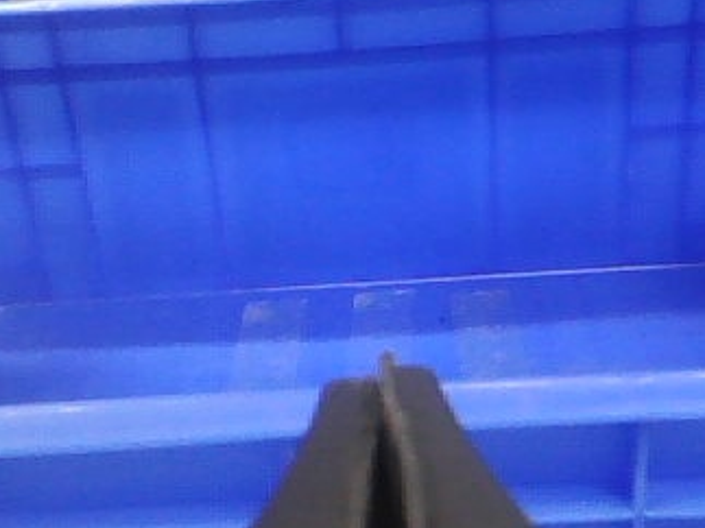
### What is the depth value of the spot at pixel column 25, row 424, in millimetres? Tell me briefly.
It's roughly 214 millimetres from the lens.

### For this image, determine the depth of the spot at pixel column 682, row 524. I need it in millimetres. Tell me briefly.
I'd estimate 223 millimetres.

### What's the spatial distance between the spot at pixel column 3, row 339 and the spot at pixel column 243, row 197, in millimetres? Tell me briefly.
Straight line: 136 millimetres.

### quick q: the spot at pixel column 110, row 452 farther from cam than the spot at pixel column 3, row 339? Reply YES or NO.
NO.

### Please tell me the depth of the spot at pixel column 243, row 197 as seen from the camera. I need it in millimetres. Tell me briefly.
Approximately 524 millimetres.

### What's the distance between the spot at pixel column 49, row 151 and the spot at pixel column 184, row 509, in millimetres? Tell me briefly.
~328 millimetres

